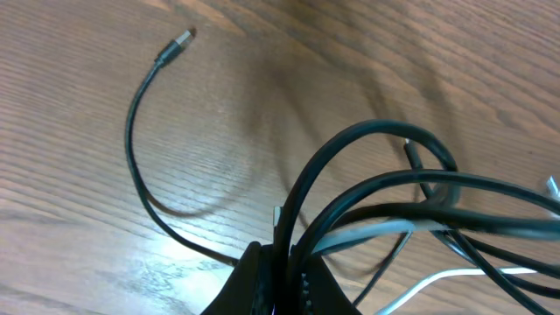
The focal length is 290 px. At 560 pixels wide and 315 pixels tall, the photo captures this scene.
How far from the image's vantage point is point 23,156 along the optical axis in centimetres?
21.7

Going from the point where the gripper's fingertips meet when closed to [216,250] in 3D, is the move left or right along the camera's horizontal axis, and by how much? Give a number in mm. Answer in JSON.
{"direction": "left", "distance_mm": 55}

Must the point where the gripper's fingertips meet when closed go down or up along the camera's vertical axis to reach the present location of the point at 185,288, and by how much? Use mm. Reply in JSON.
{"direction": "down", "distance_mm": 77}

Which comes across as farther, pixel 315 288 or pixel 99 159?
pixel 99 159

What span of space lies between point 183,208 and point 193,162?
3.9 cm

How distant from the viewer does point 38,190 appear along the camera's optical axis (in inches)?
8.65

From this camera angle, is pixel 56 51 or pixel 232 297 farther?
pixel 56 51

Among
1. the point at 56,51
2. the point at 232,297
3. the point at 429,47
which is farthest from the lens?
the point at 429,47

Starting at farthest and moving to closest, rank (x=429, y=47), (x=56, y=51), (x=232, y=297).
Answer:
(x=429, y=47)
(x=56, y=51)
(x=232, y=297)

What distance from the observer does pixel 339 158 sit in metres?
0.249

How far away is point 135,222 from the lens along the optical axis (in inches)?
9.07

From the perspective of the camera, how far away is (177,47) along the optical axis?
0.226m

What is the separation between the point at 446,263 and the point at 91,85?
0.348 m

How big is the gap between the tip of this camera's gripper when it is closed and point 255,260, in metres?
0.019

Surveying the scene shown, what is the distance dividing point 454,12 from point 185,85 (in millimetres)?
247

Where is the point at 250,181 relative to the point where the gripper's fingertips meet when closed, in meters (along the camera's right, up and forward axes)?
(-0.026, 0.014, 0.145)

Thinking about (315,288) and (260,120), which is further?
(260,120)

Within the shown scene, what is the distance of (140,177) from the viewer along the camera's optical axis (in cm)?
22.9

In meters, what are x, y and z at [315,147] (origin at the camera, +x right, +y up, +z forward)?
(0.029, 0.009, 0.246)

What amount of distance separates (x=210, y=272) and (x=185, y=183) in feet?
0.259

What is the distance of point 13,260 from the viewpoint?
0.221m

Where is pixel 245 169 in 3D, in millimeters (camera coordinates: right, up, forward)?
(-31, -10, 239)

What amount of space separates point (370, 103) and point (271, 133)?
9.1 centimetres

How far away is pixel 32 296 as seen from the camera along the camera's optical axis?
224 millimetres

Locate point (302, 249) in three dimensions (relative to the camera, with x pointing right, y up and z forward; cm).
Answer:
(0.6, -2.7, 8.2)

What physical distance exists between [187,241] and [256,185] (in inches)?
2.92

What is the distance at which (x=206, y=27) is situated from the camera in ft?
0.749
